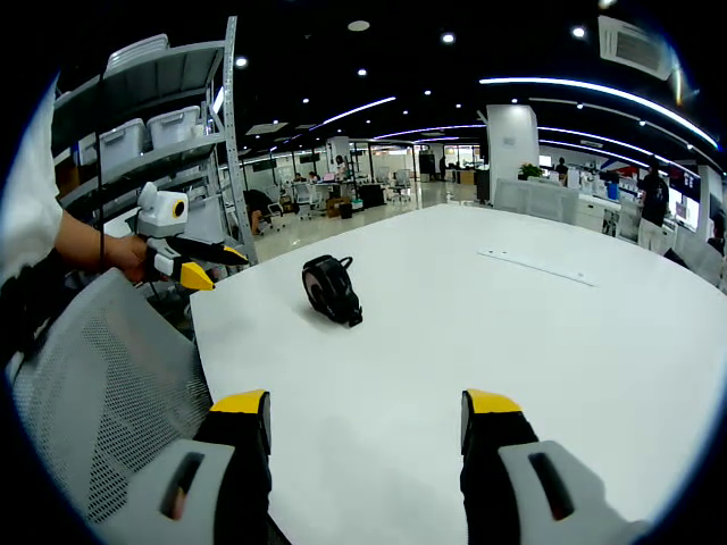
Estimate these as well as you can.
Which is nearer to us in this shot, the point at (459,193) or the point at (261,253)? Use a full sentence.
Answer: Between the point at (459,193) and the point at (261,253), the lens is nearest to the point at (261,253).
What depth does the camera see the point at (551,150) at? Use a full sentence.
Answer: The point at (551,150) lies at roughly 436cm from the camera.
what is distance of the point at (290,412) to the camera
Use a full sentence.
Answer: The point at (290,412) sits 20cm from the camera.
distance from the point at (515,369) to the point at (459,193)? Use a full sentence.
Answer: The direct distance between the point at (515,369) and the point at (459,193) works out to 539cm.
Need depth of the point at (515,369) from the camera. Use a full sentence.
Answer: From where the picture was taken, the point at (515,369) is about 21cm away.
How far does the point at (290,193) lie from the point of view of this shot? Use a full sentence.
Answer: In camera coordinates, the point at (290,193) has a depth of 503cm.
